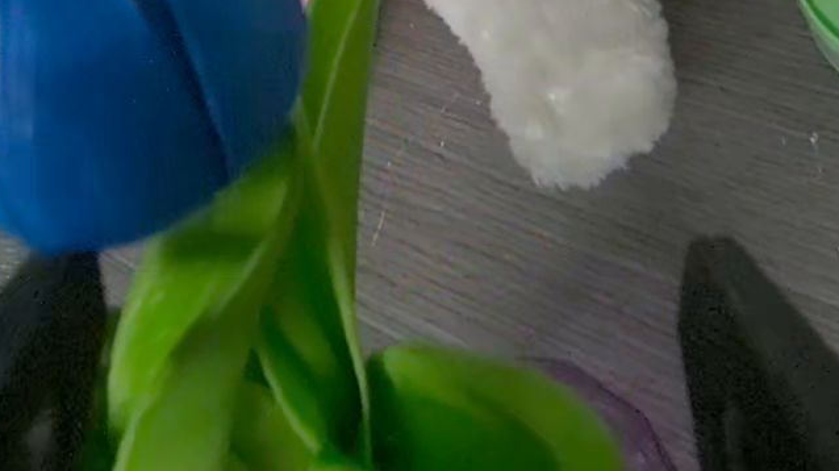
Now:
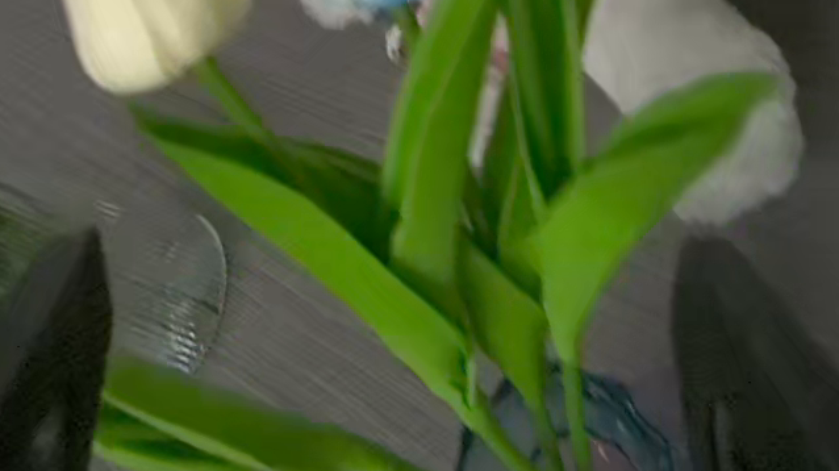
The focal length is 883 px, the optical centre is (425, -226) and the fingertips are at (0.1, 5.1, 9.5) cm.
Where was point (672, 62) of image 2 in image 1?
[530, 13]
